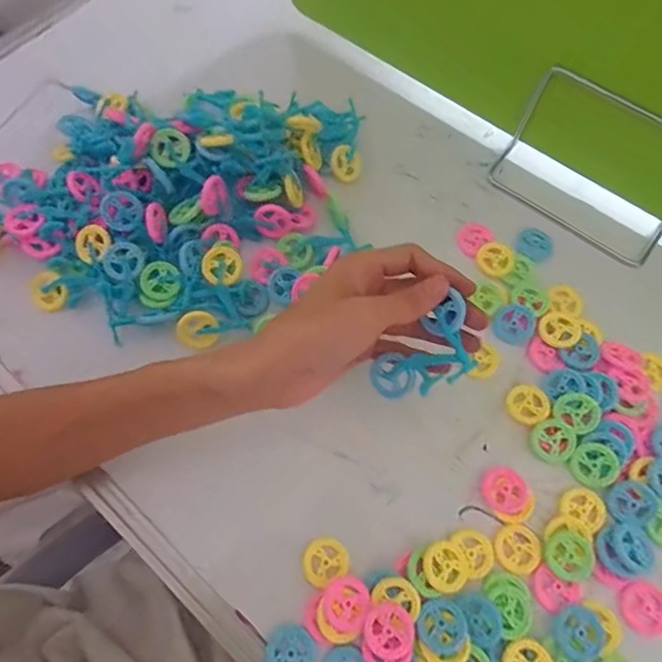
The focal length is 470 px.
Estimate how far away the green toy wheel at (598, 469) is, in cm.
32.7
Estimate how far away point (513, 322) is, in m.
0.360
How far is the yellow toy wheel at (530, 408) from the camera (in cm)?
34.4
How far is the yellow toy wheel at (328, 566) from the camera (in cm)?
31.0
